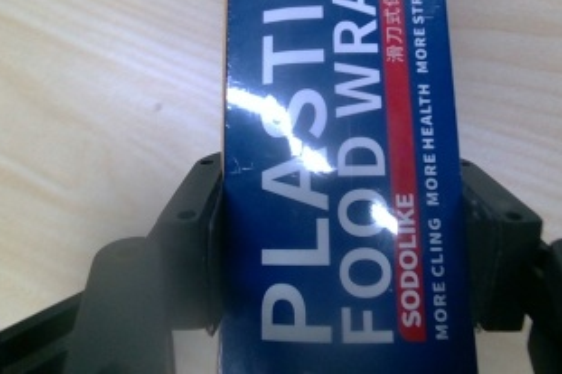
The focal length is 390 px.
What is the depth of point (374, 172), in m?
0.072
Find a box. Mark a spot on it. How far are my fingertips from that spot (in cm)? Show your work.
Where the fingertips would meet: pixel (326, 187), depth ≈ 11.2 cm
Box: pixel (347, 297), depth ≈ 6.9 cm
Ahead = object depth − fingertip depth = 6.9 − 11.2 = -4.3 cm
Right of the fingertips ≈ 0.0 cm
Down from the fingertips ≈ 1.6 cm
Distance = √(ahead² + right² + down²) = √((-4.3)² + 0.0² + 1.6²) = 4.6 cm
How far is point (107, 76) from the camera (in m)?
0.174
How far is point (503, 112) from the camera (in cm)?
14.9
